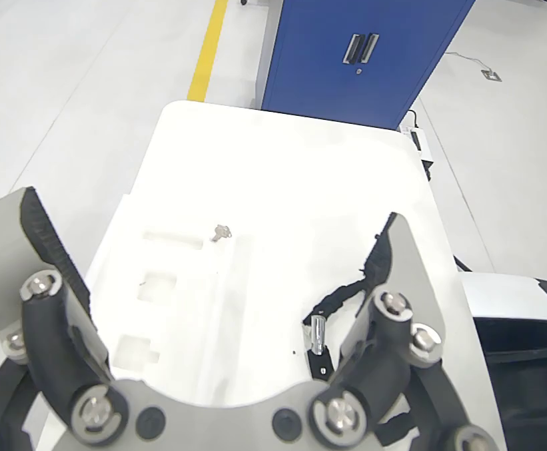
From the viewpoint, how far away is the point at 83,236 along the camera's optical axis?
111.4 cm

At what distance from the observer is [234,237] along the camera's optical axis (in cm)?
55.8

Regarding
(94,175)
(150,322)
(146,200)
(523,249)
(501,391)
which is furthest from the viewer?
(523,249)

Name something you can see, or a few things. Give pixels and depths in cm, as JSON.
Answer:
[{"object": "blue cabinet", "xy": [368, 34], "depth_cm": 113.4}, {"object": "lock", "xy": [340, 298], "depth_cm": 51.3}, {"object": "key", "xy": [219, 231], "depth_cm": 51.4}]

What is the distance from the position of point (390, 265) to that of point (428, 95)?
8.110 ft

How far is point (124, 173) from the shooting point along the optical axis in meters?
1.306

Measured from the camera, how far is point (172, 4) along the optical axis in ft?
7.326

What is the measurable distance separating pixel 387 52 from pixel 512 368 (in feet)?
3.464

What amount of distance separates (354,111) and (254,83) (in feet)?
2.337

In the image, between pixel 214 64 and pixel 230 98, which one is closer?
pixel 230 98

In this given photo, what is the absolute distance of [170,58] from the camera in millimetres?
1833

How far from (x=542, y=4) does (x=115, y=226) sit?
5276 mm

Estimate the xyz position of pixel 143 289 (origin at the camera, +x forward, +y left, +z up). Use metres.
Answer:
(0.444, 0.186, -0.093)

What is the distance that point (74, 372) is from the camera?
0.067 metres

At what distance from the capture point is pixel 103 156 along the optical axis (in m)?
1.329

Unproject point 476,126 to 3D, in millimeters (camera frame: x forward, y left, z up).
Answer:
(2076, -1245, 607)

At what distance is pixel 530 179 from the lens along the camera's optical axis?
74.05 inches

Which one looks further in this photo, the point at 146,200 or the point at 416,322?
the point at 146,200
